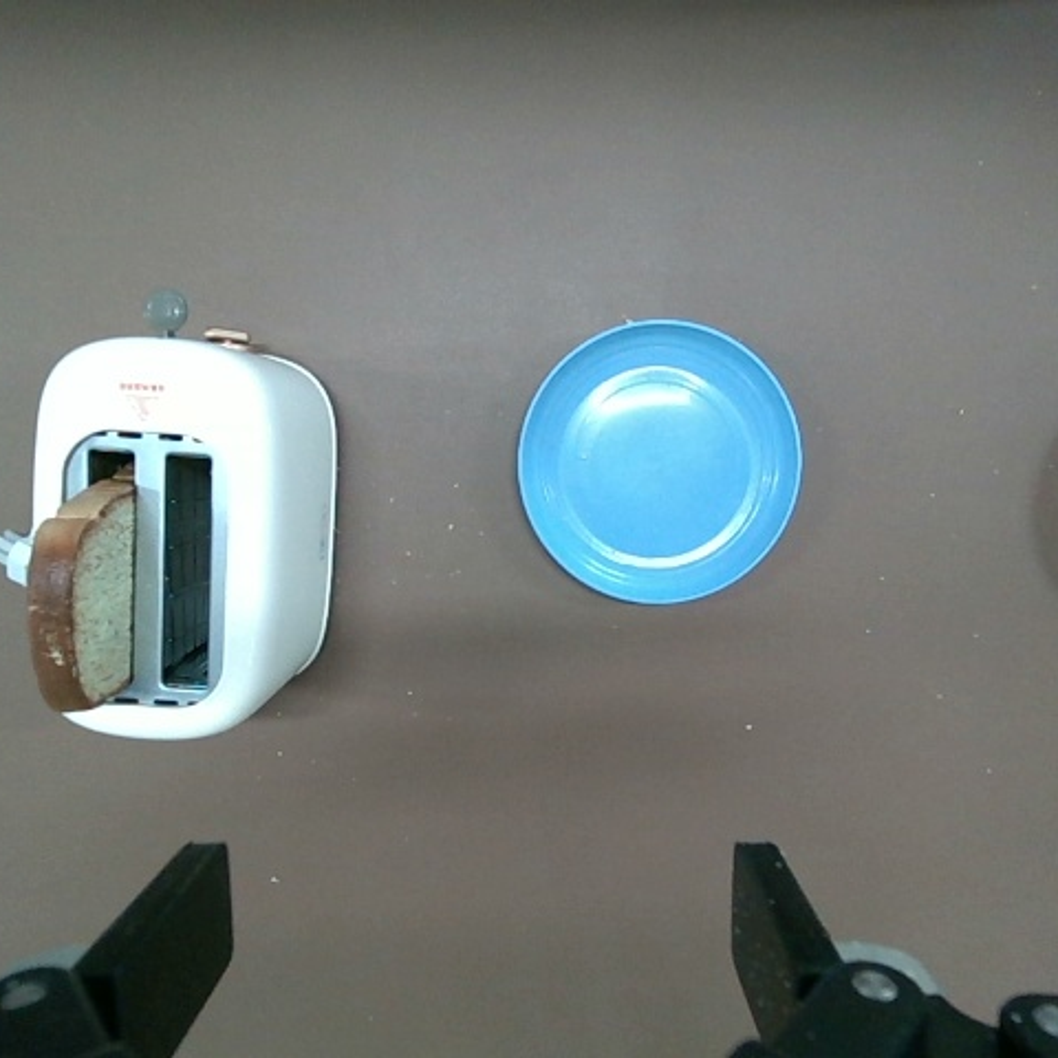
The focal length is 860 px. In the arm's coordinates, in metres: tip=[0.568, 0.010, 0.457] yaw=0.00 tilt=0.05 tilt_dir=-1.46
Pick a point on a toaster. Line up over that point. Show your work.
Toaster: pixel (256, 532)
Spot straight below the gripper: (521, 534)
Error right in the image ≈ -0.141 m
Error up in the image ≈ 0.026 m
Image right, in the arm's axes = (cos(yaw), sin(yaw)) = (cos(0.00), sin(0.00)) = (1.000, 0.000)
Image up, in the arm's axes = (-sin(yaw), cos(yaw)) = (0.000, 1.000)
Move = error right · image right + error up · image up = -0.141 · (1.000, 0.000) + 0.026 · (0.000, 1.000) = (-0.141, 0.026) m
New position = tip + move = (0.568, 0.010) + (-0.141, 0.026) = (0.427, 0.036) m
Distance to move = √((-0.141)² + 0.026²) = 0.143 m
Already lined up (within 0.02 m)? 0.143 ≥ 0.02, so no
